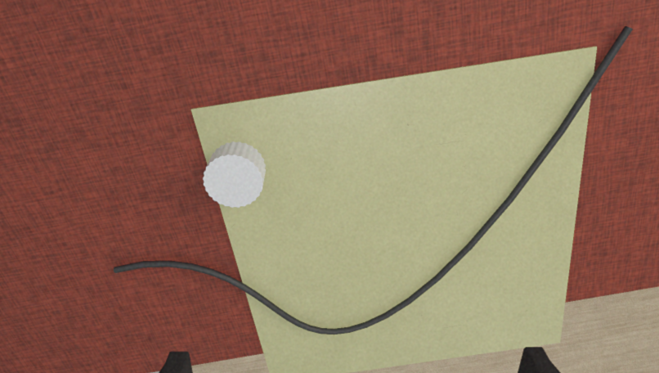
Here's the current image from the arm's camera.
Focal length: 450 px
1. Can you tell how far the cap at (x=235, y=174) is from the camera?
The depth is 37.0 cm.
2. Work out how far the spot at pixel (x=237, y=195) is from the spot at pixel (x=444, y=198).
Looks like 18.8 cm.
3. How far into the scene is the spot at pixel (x=652, y=125), counting from the camera?
Its depth is about 39.9 cm.
4. Estimate the distance between the camera and the spot at pixel (x=237, y=195).
37.9 cm, roughly.
5. Estimate the real-world distance between the cap at (x=235, y=174) and the spot at pixel (x=114, y=168).
It's about 11.3 cm.
6. distance from camera to the spot at pixel (x=114, y=168)?
I'd estimate 39.4 cm.
